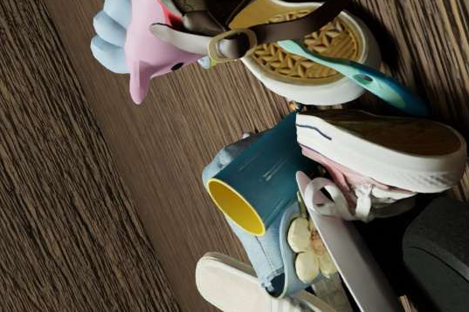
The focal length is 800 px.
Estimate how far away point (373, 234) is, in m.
0.82
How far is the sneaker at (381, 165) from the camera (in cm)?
65.1
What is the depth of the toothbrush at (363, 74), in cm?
60.0
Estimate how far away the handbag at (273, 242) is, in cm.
90.6
